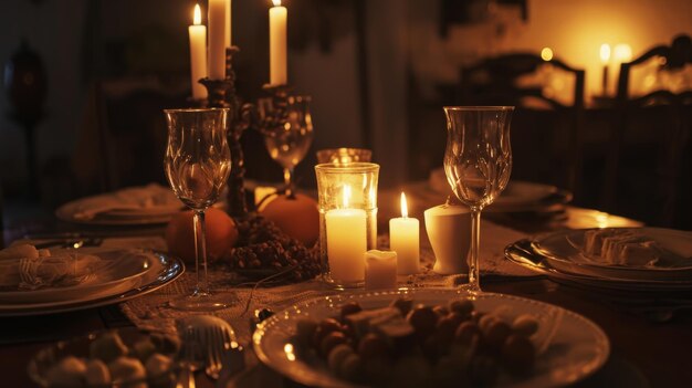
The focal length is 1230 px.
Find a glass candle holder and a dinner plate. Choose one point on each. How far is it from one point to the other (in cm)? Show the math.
Glass candle holder: at (346, 220), depth ≈ 135.2 cm
Dinner plate: at (512, 194), depth ≈ 183.4 cm
Offset in the image plane ≈ 24.9 cm
Depth offset = 183.4 - 135.2 = 48.2 cm
Total distance = sqrt(offset in the image plane^2 + depth offset^2) = sqrt(24.9^2 + 48.2^2) = 54.3 cm
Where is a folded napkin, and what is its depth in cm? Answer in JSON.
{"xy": [129, 202], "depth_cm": 175.8}
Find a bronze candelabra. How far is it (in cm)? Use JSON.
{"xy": [243, 122], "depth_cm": 152.7}
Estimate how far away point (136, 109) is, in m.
2.35
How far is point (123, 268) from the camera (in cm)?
137.0
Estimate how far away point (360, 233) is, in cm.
135.6
